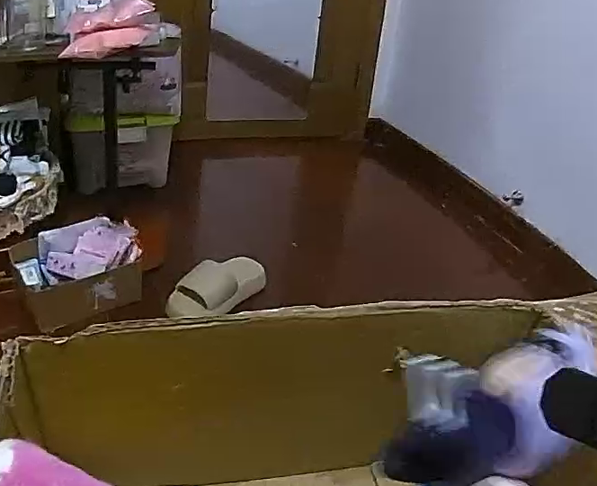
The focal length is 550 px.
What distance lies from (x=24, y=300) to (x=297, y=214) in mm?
832

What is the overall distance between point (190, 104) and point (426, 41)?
0.865 meters

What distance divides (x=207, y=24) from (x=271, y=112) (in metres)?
0.439

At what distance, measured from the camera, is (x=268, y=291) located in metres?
1.227

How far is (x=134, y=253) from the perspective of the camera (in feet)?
3.417

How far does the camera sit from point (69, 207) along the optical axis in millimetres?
1320

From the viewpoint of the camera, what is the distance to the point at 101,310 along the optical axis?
101.7 cm

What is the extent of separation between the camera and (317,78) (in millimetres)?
1996

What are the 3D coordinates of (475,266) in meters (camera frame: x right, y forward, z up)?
(0.503, 1.523, -0.054)

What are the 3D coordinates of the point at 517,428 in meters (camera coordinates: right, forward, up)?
(0.080, 0.179, -0.062)

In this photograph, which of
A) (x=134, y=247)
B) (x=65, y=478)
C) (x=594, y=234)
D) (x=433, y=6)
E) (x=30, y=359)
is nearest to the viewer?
(x=65, y=478)

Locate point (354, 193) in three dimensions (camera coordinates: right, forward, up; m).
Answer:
(0.182, 1.777, 0.162)

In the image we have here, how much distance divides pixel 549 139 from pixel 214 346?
1492 mm

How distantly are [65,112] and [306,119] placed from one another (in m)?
0.968

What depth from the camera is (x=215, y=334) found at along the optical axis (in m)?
0.208

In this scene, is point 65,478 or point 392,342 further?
point 392,342

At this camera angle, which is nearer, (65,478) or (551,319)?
(65,478)

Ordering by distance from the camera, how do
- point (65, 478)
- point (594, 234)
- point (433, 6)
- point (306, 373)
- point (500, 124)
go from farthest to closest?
point (433, 6) → point (500, 124) → point (594, 234) → point (306, 373) → point (65, 478)

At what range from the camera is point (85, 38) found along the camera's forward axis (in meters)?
0.892

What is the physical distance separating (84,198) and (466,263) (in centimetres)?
105.6

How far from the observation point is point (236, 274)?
112.7 centimetres

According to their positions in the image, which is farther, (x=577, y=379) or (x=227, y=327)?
(x=227, y=327)

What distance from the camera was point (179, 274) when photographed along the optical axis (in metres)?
1.210
